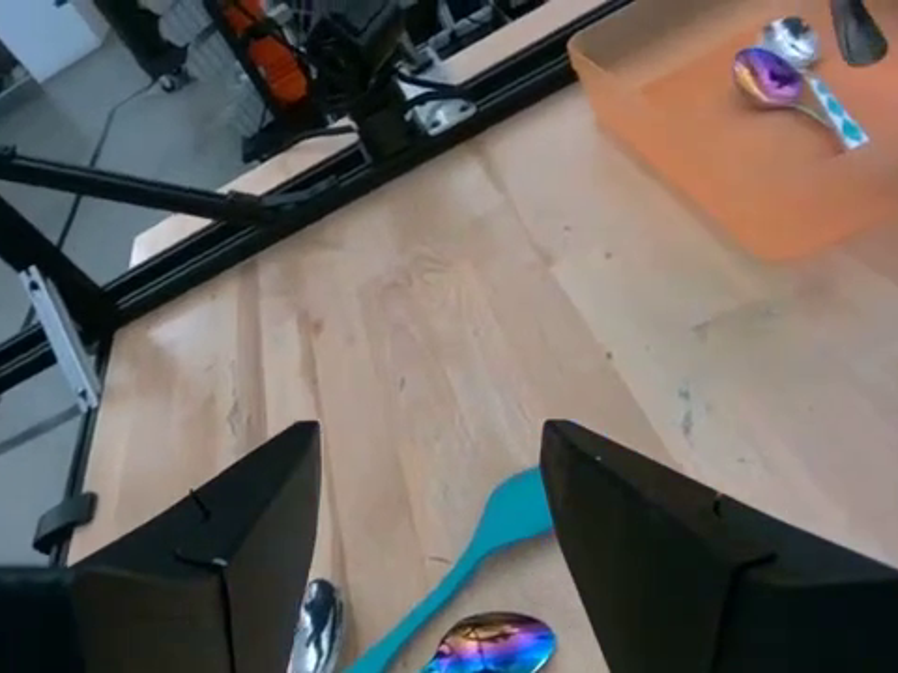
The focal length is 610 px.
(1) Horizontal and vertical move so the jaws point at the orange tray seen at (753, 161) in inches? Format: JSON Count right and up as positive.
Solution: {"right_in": 9.6, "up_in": 1.1}
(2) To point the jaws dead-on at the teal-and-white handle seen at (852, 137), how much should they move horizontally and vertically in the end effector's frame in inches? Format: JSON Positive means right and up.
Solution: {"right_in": 11.4, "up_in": 1.7}
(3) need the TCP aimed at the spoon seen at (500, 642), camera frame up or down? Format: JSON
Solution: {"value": "down"}
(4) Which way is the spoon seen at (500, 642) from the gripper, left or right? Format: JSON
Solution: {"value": "right"}
